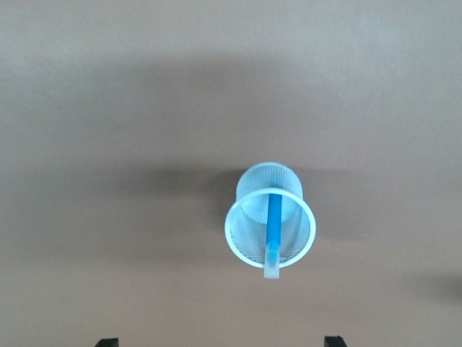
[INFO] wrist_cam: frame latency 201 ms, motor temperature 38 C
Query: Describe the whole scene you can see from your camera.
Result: A small, pale blue mesh-like cup sits on a plain greyish-brown surface, with a blue pen-like object with a pale end inside it. Soft shadows spread across the surface, and two dark tips show at the bottom edge of the view.
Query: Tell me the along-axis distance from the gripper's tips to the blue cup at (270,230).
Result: ~0.208 metres.
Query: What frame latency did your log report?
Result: 201 ms
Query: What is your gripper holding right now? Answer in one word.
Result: Nothing
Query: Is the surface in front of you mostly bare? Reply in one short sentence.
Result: Yes, most of the surface is bare.
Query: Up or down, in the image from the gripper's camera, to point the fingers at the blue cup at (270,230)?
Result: Up.
